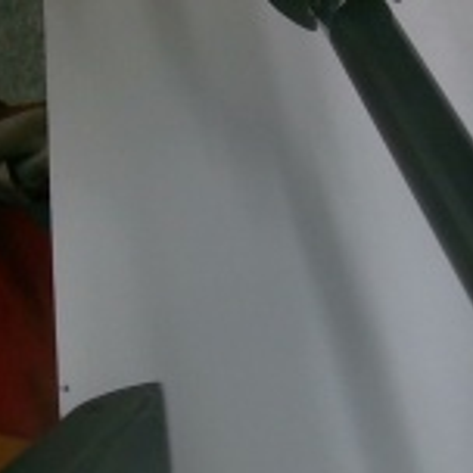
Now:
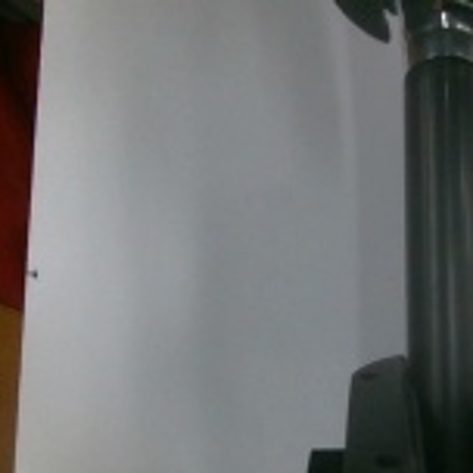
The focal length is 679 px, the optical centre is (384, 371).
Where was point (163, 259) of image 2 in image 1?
[180, 361]
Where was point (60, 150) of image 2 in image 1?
[78, 288]
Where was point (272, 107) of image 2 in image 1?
[254, 226]
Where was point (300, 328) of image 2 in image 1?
[306, 397]
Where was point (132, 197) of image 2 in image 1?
[146, 315]
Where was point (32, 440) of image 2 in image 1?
out of view
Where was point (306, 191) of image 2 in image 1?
[293, 286]
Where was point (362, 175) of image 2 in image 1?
[337, 267]
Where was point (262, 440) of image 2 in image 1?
out of view
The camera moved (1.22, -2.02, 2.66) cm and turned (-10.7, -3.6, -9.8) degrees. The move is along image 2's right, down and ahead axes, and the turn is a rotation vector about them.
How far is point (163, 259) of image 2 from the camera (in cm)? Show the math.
Same point in image 1: (180, 361)
Lens distortion: small
Without the rotation = (180, 361) rotated by (10.7, 3.6, 9.8) degrees = (237, 203)
Shift in x = 237 - 163 = 74 px
Pixels from centre = 237 - 384 = -147 px
Depth = (focal length * move right - pixels from centre * move ahead) / shift = (679 * 1.22 - (-147) * 2.66) / 74 = (828.38 - (-391.02)) / 74 = 1219.4 / 74 = 16.5 cm
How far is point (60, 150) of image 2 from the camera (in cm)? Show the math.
Same point in image 1: (78, 288)
Lens distortion: small
Without the rotation = (78, 288) rotated by (10.7, 3.6, 9.8) degrees = (144, 110)
Shift in x = 144 - 60 = 84 px
Pixels from centre = 144 - 384 = -240 px
Depth = (focal length * move right - pixels from centre * move ahead) / shift = (679 * 1.22 - (-240) * 2.66) / 84 = (828.38 - (-638.4)) / 84 = 1466.78 / 84 = 17.5 cm
